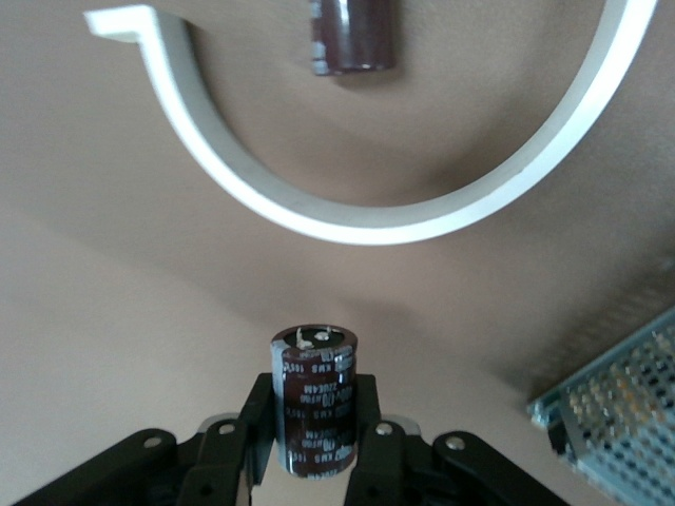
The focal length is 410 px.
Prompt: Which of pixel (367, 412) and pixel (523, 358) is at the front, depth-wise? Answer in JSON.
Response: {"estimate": "pixel (367, 412)"}

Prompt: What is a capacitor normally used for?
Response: A capacitor is normally used to store electrical charge in a circuit.

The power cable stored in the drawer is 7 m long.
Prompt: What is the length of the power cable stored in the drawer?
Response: 7 m

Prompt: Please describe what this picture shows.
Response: A black gripper is positioned around a dark cylindrical capacitor on a plain surface, with a white curved piece, another dark cylinder and a perforated metal object also in view.

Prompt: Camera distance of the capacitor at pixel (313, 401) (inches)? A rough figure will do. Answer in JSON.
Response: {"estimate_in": 5}

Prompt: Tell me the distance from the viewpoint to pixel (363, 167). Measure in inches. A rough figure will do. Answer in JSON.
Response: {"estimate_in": 7}

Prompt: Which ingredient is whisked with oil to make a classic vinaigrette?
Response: Vinegar

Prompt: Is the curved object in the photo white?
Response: Yes, the curved object is white.

